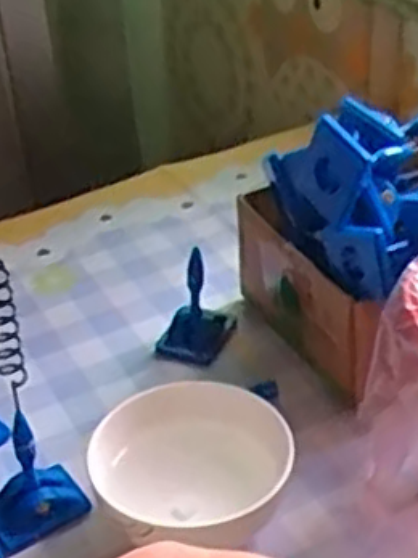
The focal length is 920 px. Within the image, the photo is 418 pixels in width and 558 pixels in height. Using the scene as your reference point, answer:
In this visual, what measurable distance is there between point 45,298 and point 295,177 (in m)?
0.184

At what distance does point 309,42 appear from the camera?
0.846 m

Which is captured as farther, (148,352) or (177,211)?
(177,211)

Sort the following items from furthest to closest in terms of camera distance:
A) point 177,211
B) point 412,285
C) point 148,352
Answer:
point 177,211, point 148,352, point 412,285

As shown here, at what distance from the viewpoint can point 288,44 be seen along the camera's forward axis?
87.7 cm

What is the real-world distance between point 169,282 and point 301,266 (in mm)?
124

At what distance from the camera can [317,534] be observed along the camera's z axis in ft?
1.368

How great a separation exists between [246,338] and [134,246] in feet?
0.423

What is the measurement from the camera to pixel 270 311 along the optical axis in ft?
1.771

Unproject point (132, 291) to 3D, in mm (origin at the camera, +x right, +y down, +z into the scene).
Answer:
(-48, 8, 584)

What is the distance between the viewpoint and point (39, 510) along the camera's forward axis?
423 mm

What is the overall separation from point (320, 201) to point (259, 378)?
0.345 ft

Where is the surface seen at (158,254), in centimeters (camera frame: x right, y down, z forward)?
(-3.4, -1.6, 61.6)

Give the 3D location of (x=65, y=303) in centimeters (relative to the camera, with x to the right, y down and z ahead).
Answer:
(-9.0, 1.5, 57.5)

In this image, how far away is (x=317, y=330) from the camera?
484mm

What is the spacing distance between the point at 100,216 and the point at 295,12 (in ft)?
1.026

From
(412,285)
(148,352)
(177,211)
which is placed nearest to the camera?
(412,285)

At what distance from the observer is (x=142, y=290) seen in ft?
1.925

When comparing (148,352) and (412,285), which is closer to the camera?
(412,285)

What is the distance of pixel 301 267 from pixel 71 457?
154 millimetres

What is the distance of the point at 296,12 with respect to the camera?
2.790 feet

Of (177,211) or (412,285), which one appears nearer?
(412,285)

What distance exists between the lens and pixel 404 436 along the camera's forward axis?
0.445 metres
